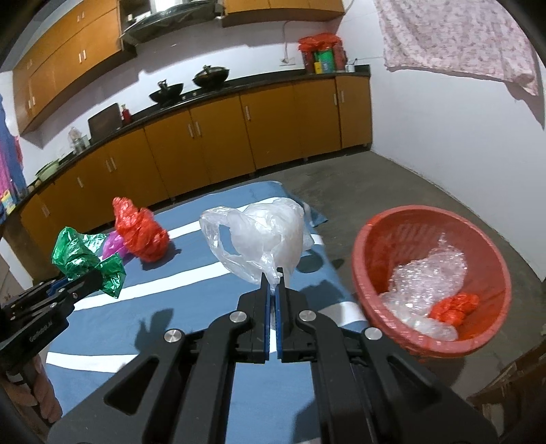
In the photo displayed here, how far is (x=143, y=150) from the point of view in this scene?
4.303 feet

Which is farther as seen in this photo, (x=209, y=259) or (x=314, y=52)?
(x=314, y=52)

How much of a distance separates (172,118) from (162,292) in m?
1.42

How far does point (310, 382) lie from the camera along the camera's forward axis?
15.1 cm

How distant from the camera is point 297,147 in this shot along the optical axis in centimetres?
164.5

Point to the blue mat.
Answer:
[191,328]

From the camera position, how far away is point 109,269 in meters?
0.15

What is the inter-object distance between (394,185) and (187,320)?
1477 millimetres

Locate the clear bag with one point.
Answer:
[259, 239]

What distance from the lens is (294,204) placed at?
0.489ft

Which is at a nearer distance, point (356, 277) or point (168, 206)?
point (356, 277)

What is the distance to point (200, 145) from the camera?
4.701ft

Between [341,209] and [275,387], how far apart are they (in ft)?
3.70

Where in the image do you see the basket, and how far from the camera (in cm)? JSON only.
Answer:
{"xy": [372, 239], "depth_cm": 30.6}

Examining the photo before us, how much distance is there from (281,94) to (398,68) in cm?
94.5

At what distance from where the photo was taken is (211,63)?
4.899 feet

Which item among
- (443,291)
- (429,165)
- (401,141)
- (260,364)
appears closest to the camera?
(260,364)

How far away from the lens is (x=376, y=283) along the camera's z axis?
0.35 metres

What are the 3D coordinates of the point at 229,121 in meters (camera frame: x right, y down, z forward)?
(-0.318, -0.740, 1.395)

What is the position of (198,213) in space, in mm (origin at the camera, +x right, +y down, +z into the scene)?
(-159, -19, 430)
